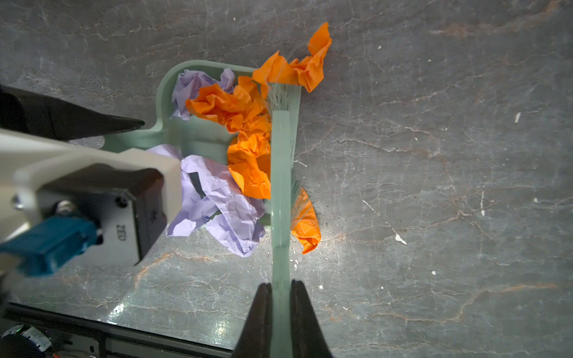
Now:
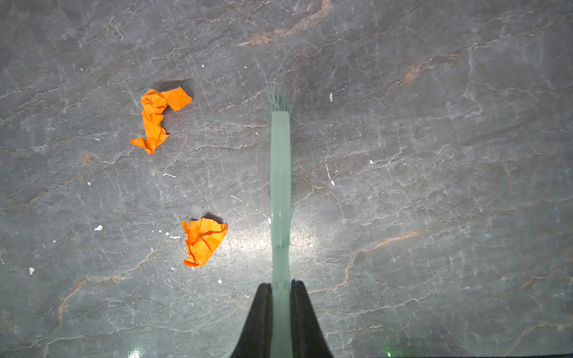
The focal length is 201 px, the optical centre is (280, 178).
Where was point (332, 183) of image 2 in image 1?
[482, 212]
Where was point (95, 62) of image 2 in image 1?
[254, 14]
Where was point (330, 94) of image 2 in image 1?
[518, 114]
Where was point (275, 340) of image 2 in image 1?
on the gripper
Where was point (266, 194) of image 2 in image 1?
[403, 208]
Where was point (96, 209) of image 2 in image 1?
hidden
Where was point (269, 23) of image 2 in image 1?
[476, 14]
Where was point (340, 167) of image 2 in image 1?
[498, 198]
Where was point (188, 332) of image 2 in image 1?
hidden
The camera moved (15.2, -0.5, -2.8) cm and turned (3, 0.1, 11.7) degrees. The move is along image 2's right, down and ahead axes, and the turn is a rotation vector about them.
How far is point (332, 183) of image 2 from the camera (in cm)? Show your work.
Same point in image 1: (482, 212)
Lens distortion: small
Without the rotation = (482, 212) rotated by (-3, -0.1, -11.7) degrees = (486, 181)
Parallax in x = 486 - 332 = 154 px
Pixels from centre = 486 - 280 = 206 px
Depth = (focal length · move right - pixels from centre · move ahead) / parallax = (201 · 15.2 - 206 · (-2.8)) / 154 = (3055.2 - (-576.8)) / 154 = 3632 / 154 = 23.6 cm
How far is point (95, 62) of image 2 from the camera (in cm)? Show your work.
Same point in image 1: (254, 14)
Lens distortion: small, but non-square pixels can throw off triangulation
Depth by eye ≈ 22.1 cm
